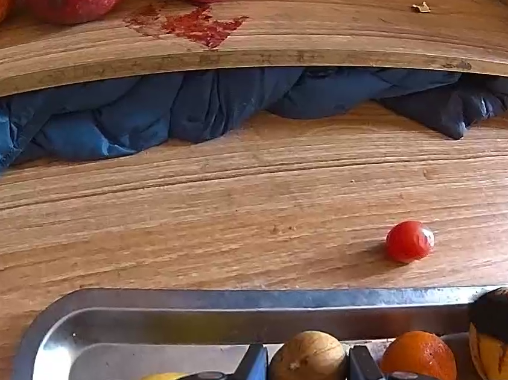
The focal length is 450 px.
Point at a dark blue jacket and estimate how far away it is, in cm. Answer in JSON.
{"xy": [63, 127], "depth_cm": 21.8}
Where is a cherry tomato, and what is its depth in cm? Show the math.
Location: (409, 242)
Endpoints: (385, 242), (434, 242)
Size in pixels = 434 - 385 = 49 px
True size ≈ 2.7 cm
Distance from the camera = focal length · true size / size in pixels = 450 · 2.7 / 49 = 24.8 cm
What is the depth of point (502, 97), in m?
0.315
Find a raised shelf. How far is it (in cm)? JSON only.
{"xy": [364, 13], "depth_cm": 25.8}
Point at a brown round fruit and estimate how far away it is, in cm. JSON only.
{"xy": [307, 368], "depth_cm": 13.6}
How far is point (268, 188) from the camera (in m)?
0.250
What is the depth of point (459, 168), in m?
0.293
